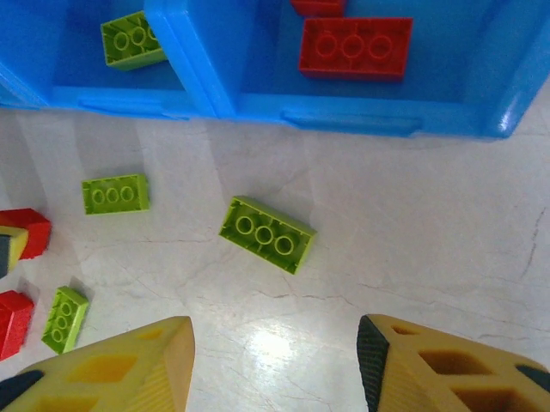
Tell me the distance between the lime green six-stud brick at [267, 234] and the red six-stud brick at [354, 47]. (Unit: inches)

5.3

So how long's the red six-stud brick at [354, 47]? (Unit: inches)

2.5

